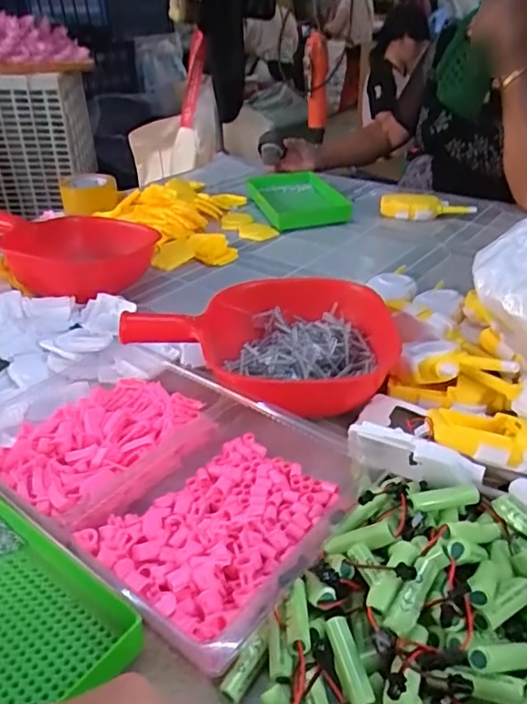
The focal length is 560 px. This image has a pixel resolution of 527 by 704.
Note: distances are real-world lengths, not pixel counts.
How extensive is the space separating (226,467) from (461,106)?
82.9 cm

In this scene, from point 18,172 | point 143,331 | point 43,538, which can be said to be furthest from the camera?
point 18,172

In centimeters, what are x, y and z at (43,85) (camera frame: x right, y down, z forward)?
(-91.8, -110.8, 231.3)

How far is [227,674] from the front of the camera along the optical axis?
0.34 meters

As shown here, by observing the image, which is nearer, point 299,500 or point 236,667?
point 236,667

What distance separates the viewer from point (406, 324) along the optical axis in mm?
638

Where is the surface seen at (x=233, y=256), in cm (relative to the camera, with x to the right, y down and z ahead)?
(-5.1, -16.2, 93.8)

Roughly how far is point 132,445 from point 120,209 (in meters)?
0.71

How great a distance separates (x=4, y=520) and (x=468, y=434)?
1.229 ft

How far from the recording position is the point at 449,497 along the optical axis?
0.41 meters

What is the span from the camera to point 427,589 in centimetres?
34.0

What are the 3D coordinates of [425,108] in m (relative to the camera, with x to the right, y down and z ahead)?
(0.358, -0.536, 1.225)

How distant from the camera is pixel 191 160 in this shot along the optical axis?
5.053ft

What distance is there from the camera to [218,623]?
1.131 feet

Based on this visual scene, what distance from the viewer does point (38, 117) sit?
253.6cm

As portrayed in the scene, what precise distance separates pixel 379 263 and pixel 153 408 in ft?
1.65

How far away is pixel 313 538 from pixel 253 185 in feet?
3.10

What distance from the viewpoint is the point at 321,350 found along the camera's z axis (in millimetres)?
604

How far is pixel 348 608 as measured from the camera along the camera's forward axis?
0.36 metres

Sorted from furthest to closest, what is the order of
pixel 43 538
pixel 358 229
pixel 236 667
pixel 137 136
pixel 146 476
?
pixel 137 136 → pixel 358 229 → pixel 146 476 → pixel 43 538 → pixel 236 667

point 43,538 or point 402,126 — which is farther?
point 402,126

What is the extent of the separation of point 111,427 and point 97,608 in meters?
0.17

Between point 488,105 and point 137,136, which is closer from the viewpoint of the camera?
point 488,105
